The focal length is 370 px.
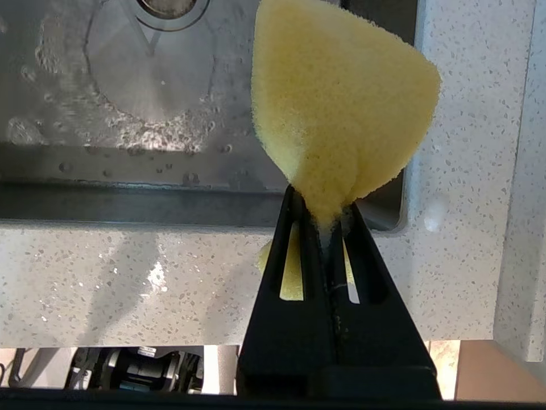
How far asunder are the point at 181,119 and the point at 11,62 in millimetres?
214

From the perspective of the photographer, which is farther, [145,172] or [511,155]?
[145,172]

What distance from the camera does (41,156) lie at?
0.486 meters

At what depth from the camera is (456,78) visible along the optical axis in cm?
30.8

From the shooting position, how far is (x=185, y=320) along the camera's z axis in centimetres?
31.5

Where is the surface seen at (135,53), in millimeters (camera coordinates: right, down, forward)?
(-183, -201, 492)

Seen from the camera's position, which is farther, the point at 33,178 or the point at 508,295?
the point at 33,178

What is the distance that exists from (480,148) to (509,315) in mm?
159

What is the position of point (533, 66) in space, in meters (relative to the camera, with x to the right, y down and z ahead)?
(0.224, -0.119, 0.309)

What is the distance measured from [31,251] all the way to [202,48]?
1.105ft

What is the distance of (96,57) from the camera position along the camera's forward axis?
0.485 metres

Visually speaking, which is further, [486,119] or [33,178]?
[33,178]

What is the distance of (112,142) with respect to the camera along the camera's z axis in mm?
496

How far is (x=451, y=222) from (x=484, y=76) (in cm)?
12.8

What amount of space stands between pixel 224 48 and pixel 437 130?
1.055 ft

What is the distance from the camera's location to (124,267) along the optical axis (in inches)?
12.06

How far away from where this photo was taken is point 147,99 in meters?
0.497

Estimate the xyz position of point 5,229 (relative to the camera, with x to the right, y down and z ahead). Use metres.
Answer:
(-0.212, 0.020, 0.296)

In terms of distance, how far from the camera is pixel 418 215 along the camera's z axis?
0.318m

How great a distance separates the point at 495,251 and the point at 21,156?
0.558m

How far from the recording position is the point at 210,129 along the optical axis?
506 millimetres
